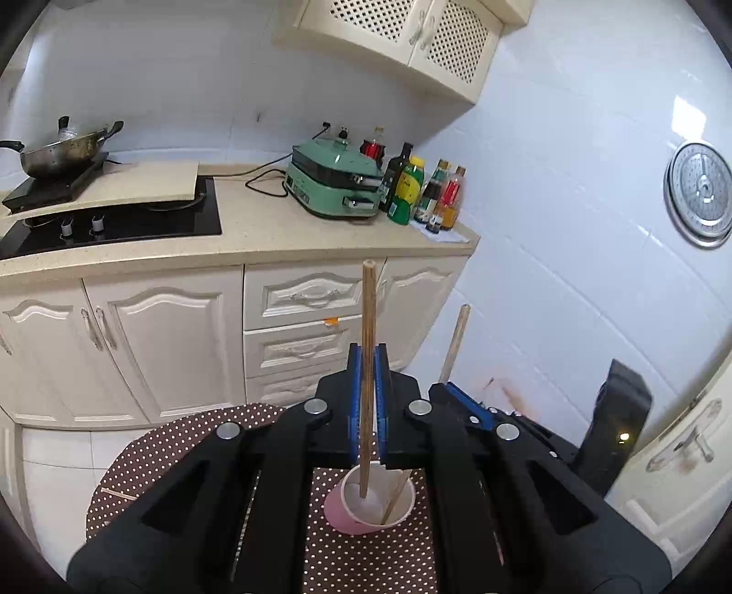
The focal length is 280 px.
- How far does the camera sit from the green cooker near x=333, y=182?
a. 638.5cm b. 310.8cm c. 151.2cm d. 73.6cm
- d
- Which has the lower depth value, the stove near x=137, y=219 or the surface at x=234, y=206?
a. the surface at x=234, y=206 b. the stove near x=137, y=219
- b
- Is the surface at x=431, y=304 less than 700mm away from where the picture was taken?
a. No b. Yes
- a
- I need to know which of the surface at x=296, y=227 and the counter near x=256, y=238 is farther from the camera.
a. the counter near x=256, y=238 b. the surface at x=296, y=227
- b
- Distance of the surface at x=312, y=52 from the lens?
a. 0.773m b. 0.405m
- a
